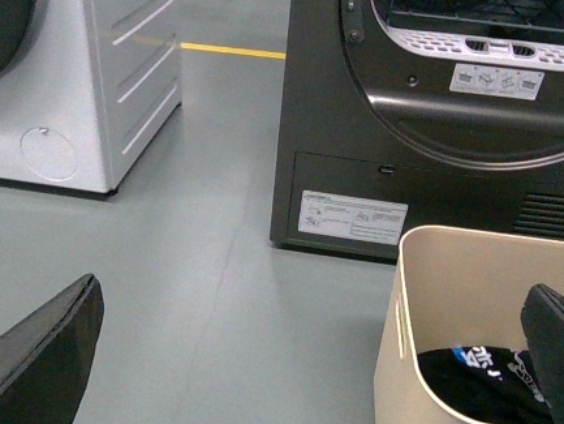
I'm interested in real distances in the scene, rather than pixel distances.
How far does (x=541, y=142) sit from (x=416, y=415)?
1.601 feet

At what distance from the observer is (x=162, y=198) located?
41.14 inches

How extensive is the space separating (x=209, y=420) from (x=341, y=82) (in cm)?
47.7

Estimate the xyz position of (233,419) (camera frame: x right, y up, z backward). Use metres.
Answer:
(-0.057, -0.242, -0.611)

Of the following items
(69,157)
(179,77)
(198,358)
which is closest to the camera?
(198,358)

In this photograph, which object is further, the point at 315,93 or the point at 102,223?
the point at 102,223

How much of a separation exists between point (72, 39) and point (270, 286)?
1.675 feet

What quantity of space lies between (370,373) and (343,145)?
0.33 m

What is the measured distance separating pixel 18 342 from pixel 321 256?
85.1 centimetres

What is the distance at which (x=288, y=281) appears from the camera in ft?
2.79

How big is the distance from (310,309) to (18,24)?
24.64 inches

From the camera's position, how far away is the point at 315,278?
86.5 centimetres

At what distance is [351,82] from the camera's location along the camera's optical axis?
0.73 meters

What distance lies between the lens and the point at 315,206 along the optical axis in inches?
32.93

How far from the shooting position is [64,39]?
2.695ft

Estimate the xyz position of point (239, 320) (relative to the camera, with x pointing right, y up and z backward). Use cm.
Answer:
(-6.3, -15.6, -75.6)

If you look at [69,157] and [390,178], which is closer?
[390,178]

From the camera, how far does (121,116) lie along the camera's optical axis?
0.99 metres

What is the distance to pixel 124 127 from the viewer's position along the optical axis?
1.01 m

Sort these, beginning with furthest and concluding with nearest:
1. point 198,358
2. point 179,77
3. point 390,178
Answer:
point 179,77 > point 390,178 > point 198,358

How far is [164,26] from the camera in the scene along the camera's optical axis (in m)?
1.14

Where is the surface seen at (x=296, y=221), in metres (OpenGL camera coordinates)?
(0.023, -0.015, -0.855)
